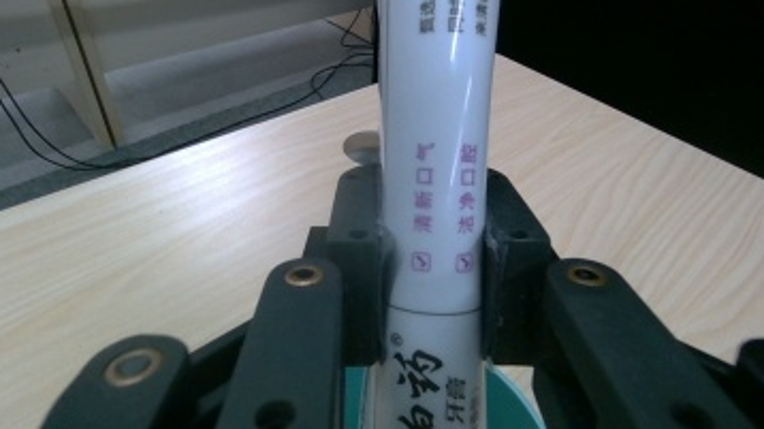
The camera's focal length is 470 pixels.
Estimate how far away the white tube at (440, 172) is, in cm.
8.2
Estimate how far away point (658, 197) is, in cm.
37.0
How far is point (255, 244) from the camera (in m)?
0.30
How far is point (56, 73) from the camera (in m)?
1.22
